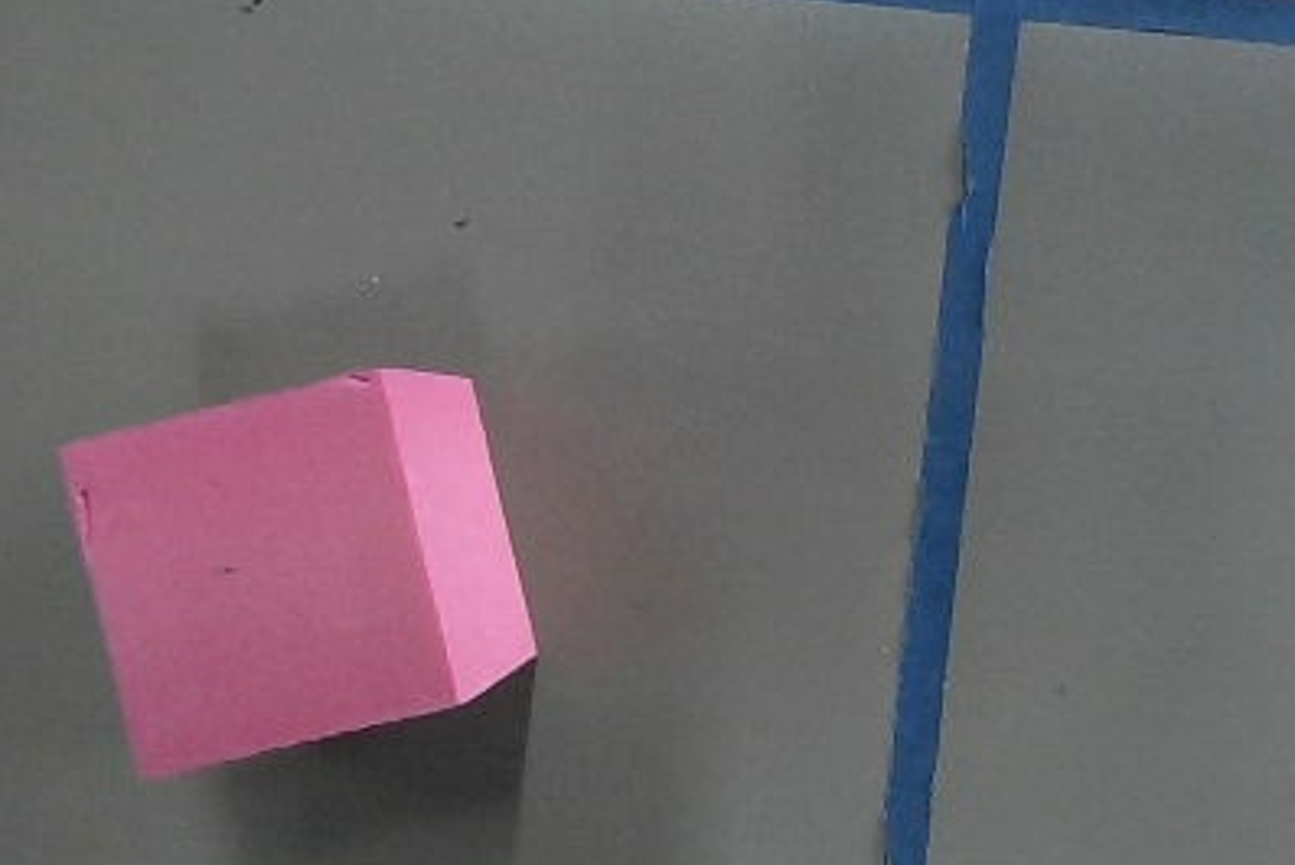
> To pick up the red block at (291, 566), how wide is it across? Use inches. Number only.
3.1
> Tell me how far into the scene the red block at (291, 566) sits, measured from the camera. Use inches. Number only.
10.5
